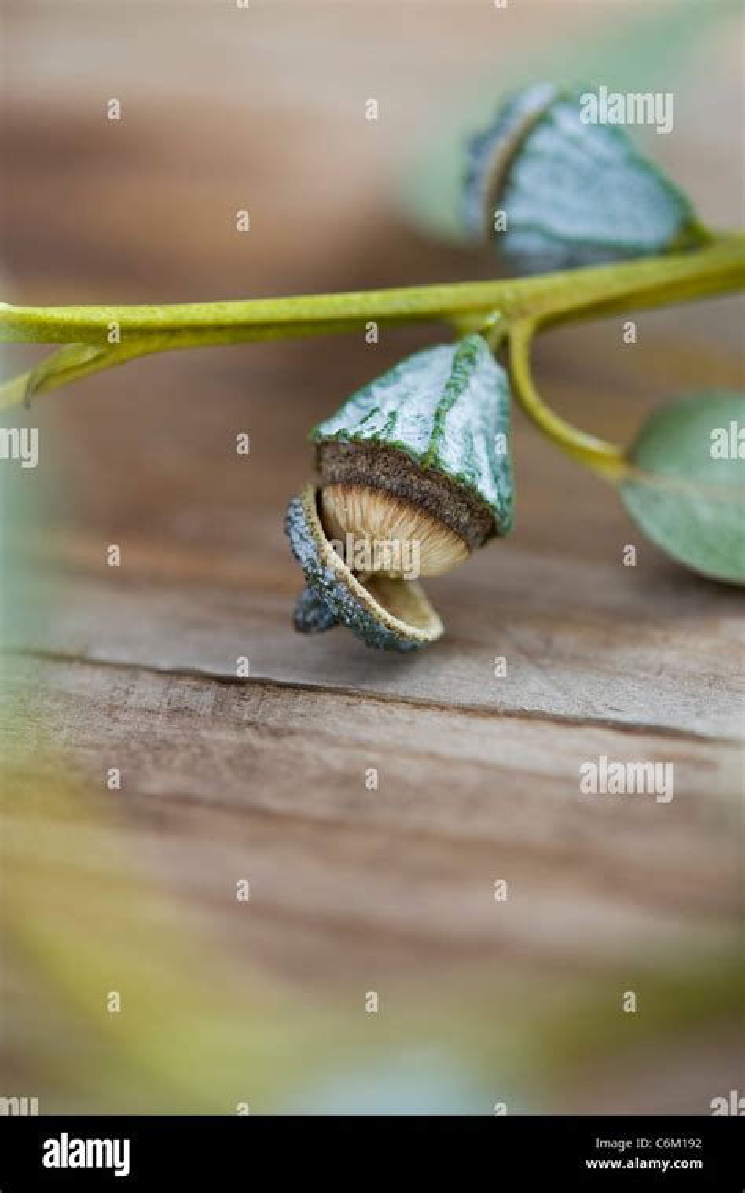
> Guess how far the seed capsule at <404, 492> is from the lens.
0.190 m
> Now determine: the spot at <525, 876> or the green stem at <552, 420>, which is farther from the camera?
The green stem at <552, 420>
> Where along the depth axis is the spot at <134, 167>, counting from the camera?
0.306 m
> Quick one: depth of the spot at <678, 439>?
0.224 m
> What distance is the spot at <87, 503> from the camera at?
0.243 m
> how far away is the spot at <525, 876> from the seed capsule at <404, 492>
0.040 m
